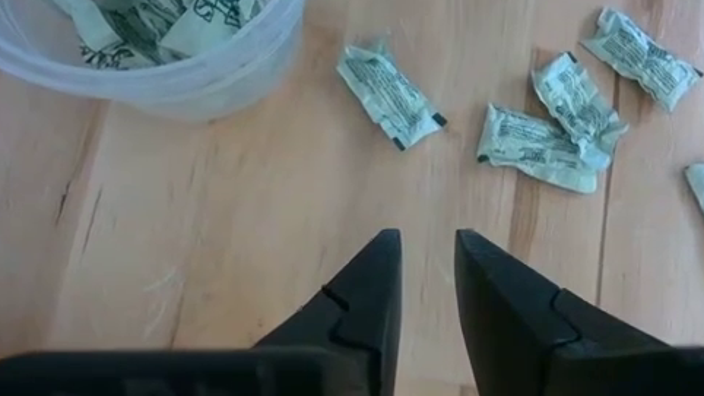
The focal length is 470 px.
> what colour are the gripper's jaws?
the gripper's jaws are black.
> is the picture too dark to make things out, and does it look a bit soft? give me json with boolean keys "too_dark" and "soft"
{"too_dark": false, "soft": true}
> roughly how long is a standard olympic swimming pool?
50 metres
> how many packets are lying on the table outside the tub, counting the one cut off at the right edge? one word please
five
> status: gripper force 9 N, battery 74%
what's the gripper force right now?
it's 9 N
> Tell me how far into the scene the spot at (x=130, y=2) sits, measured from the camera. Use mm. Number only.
168
